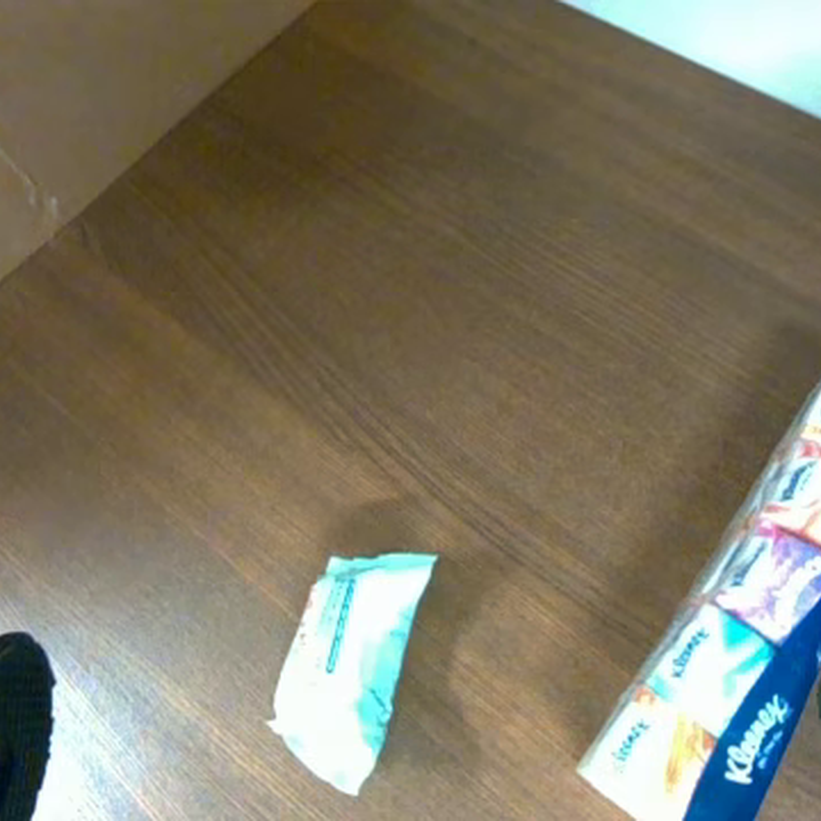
Query: Jaw opening for the small teal-and-white packet at 354,664? Answer in mm.
Result: 61 mm.
Query: If I'm looking through this camera, how far away is the small teal-and-white packet at 354,664? Answer in mm.
Result: 388 mm.
Query: Please estimate how far the small teal-and-white packet at 354,664 lies from the long Kleenex tissue pack at 771,605. Answer in mm.
Result: 215 mm.
Query: what depth is the long Kleenex tissue pack at 771,605 at
Answer in mm.
Result: 367 mm.
Query: How long is the small teal-and-white packet at 354,664 in actual size? Answer in mm.
Result: 114 mm.
